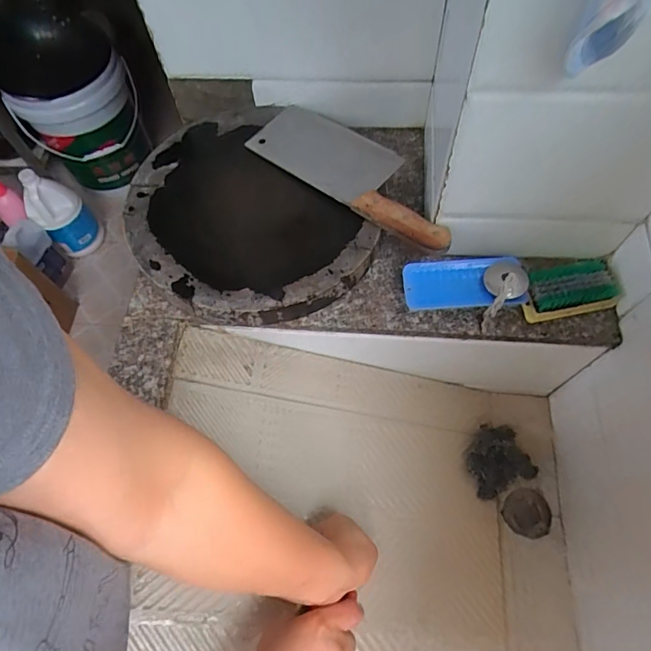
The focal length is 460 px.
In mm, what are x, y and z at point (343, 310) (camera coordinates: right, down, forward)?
(21, -18, 543)

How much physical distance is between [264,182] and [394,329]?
10.08 inches

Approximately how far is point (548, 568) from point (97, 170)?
5.440ft

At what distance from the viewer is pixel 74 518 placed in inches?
8.97

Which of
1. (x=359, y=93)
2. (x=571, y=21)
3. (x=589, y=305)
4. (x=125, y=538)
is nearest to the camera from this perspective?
(x=125, y=538)

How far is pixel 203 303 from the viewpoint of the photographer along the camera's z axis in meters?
0.513

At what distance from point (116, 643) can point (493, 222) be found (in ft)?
1.612

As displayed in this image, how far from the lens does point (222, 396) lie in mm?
545

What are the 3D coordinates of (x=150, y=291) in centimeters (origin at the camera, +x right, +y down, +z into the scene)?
(-21.7, -4.2, 57.5)

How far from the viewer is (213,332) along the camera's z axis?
1.860ft

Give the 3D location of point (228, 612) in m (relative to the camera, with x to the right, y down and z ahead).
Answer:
(-0.096, 0.284, 0.459)

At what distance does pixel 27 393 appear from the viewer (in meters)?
0.182

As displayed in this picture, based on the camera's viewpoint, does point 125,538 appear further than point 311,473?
No

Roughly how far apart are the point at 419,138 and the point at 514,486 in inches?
20.06

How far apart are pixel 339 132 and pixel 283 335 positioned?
10.88 inches

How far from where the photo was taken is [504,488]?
0.610 metres

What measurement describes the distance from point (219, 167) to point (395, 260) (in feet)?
0.873

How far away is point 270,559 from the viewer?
34.7cm

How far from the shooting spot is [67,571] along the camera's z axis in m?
0.211

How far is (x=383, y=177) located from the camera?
0.575 metres

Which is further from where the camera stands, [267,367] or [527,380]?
[527,380]

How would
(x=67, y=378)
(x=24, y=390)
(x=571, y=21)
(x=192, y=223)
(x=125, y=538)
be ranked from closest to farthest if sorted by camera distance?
1. (x=24, y=390)
2. (x=67, y=378)
3. (x=125, y=538)
4. (x=571, y=21)
5. (x=192, y=223)

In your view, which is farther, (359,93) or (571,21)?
(359,93)
